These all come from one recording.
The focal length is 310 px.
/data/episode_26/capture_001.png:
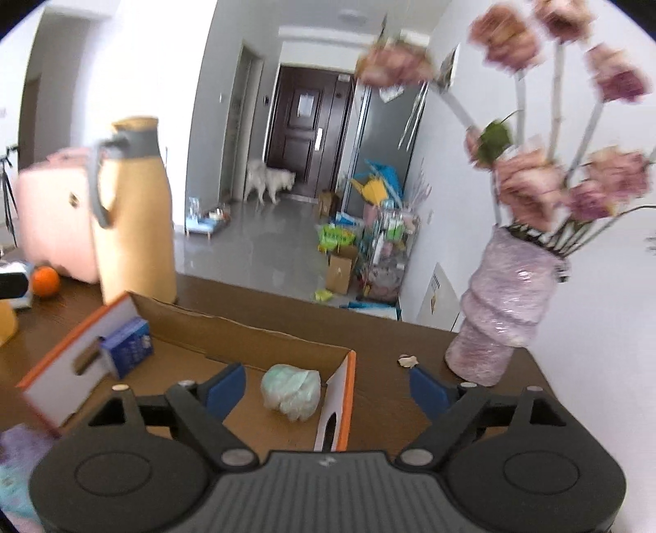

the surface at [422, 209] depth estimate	1.89 meters
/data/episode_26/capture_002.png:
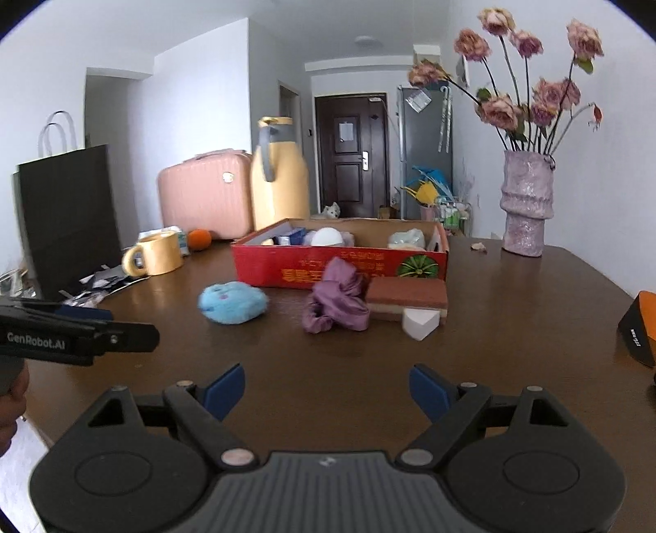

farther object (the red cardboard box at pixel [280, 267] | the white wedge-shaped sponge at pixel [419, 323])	the red cardboard box
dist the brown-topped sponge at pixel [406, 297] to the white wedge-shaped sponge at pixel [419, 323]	0.04 meters
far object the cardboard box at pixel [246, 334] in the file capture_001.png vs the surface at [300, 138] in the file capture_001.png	the surface at [300, 138] in the file capture_001.png
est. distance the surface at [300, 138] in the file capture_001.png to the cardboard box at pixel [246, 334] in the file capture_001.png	4.52 meters
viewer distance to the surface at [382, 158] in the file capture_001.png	2.67 meters
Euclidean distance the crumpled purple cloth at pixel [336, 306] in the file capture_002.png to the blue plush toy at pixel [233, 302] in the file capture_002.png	0.13 meters
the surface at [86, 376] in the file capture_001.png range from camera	0.28 meters
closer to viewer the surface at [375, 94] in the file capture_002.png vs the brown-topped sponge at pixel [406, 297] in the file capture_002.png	the brown-topped sponge at pixel [406, 297] in the file capture_002.png
